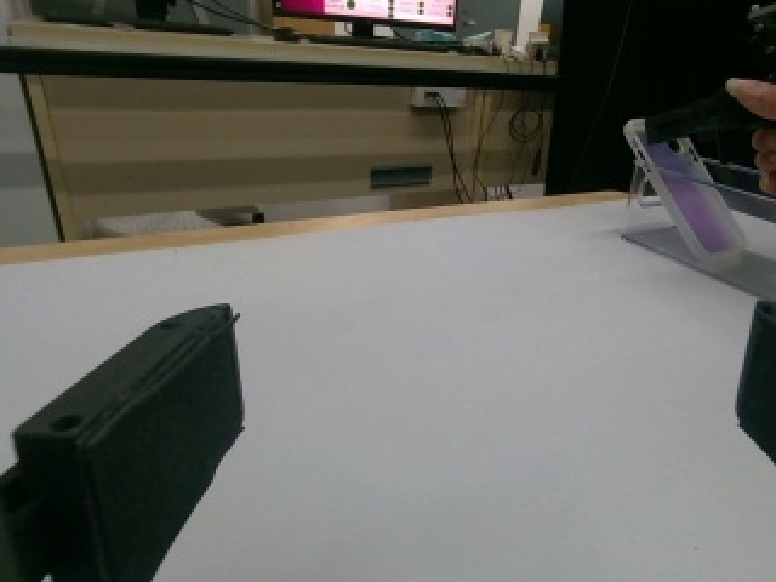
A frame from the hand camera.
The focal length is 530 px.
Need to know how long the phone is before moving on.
roughly 12.6 cm
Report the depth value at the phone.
roughly 44.8 cm
